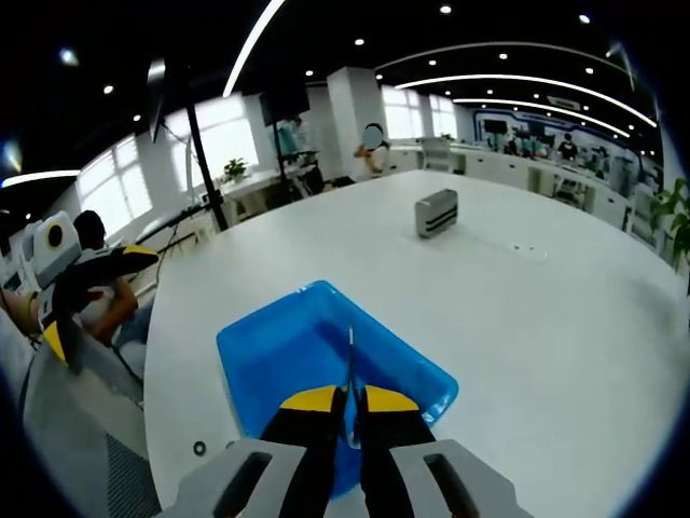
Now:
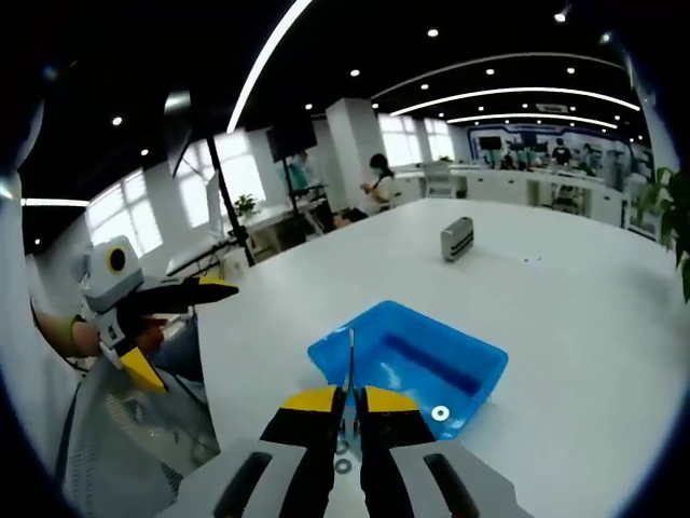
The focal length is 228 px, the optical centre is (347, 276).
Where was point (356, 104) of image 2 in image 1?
[359, 73]
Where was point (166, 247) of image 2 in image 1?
[154, 212]
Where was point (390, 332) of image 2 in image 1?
[322, 317]
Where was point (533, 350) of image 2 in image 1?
[507, 367]
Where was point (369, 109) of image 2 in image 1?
[372, 80]
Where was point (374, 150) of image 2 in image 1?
[372, 120]
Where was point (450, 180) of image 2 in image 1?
[448, 157]
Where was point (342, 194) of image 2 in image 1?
[337, 163]
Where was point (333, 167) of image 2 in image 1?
[330, 135]
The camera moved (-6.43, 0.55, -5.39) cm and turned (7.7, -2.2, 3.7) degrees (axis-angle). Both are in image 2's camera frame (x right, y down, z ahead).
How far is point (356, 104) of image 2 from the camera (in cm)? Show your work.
In image 1: (359, 73)
Lens distortion: too large to triangulate
Depth by eye ≈ 330.4 cm
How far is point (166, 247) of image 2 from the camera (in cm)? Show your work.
In image 1: (154, 212)
Lens distortion: too large to triangulate
Depth by eye ≈ 318.8 cm
